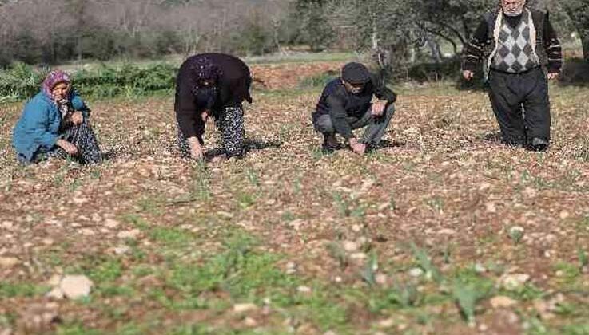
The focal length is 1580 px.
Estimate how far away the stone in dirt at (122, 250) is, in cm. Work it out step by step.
Edge pixels: (112, 250), (130, 248)
Actual size ≈ 11.9 cm
Size in pixels = √((130 − 112)² + (250 − 248)²) = 18 px
Depth = focal length × actual size ÷ size in pixels = 1580 × 11.9 ÷ 18 = 1044.6 cm
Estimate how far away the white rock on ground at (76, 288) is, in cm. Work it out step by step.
Edge pixels: (59, 285), (93, 285)
Actual size ≈ 20.1 cm
Size in pixels = 93 − 59 = 34 px
Depth = focal length × actual size ÷ size in pixels = 1580 × 20.1 ÷ 34 = 934.1 cm
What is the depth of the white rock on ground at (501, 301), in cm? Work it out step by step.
Edge pixels: (489, 301), (517, 301)
Actual size ≈ 15.1 cm
Size in pixels = 517 − 489 = 28 px
Depth = focal length × actual size ÷ size in pixels = 1580 × 15.1 ÷ 28 = 852.1 cm
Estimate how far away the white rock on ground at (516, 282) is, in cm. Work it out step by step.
Edge pixels: (500, 280), (530, 277)
Actual size ≈ 17.5 cm
Size in pixels = √((530 − 500)² + (280 − 277)²) = 30 px
Depth = focal length × actual size ÷ size in pixels = 1580 × 17.5 ÷ 30 = 921.7 cm
